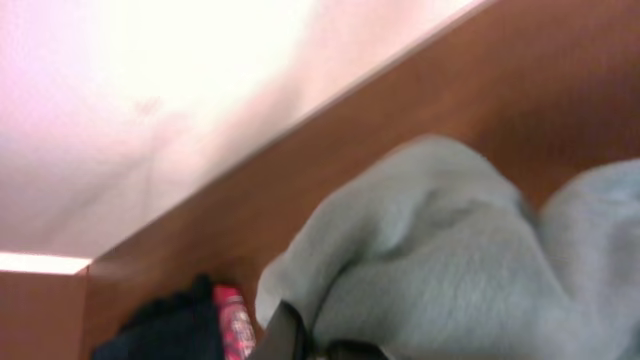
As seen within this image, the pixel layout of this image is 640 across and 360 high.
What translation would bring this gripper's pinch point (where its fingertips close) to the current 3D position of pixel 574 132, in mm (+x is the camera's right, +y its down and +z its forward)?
(224, -76, 188)

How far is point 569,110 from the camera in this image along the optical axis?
0.290 meters

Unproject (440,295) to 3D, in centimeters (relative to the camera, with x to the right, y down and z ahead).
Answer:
(3.0, 2.9, 8.2)

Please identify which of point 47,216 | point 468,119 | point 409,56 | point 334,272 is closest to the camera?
point 334,272

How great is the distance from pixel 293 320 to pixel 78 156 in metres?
0.496

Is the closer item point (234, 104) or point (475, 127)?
point (475, 127)

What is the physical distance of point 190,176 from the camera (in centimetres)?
54.0

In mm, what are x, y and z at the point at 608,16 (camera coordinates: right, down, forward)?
(262, -150, 294)

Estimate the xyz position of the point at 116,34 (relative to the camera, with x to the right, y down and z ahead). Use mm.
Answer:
(-196, -140, 308)

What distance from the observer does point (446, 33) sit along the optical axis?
0.385 metres

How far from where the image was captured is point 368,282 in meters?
0.083

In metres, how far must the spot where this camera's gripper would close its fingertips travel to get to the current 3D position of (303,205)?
0.339

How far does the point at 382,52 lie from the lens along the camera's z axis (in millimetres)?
409

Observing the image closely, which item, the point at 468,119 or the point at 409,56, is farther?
the point at 409,56

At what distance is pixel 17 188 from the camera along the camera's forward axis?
464 millimetres

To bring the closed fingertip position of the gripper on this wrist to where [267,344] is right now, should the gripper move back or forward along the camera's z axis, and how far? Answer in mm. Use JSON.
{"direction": "back", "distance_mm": 36}

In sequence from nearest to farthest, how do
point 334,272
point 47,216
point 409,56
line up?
point 334,272
point 409,56
point 47,216

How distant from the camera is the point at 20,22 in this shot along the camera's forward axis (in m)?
0.279

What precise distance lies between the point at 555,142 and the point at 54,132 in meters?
0.547

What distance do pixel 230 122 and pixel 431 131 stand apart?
26.6 cm

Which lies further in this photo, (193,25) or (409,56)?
(409,56)

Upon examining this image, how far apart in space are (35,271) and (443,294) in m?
0.840

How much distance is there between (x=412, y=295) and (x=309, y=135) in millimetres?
395

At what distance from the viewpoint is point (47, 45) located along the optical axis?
30.1 cm

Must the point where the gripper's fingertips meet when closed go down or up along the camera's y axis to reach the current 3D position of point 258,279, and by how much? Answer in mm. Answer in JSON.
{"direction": "down", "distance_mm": 101}

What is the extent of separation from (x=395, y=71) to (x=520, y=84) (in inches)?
5.68

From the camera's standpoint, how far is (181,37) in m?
0.327
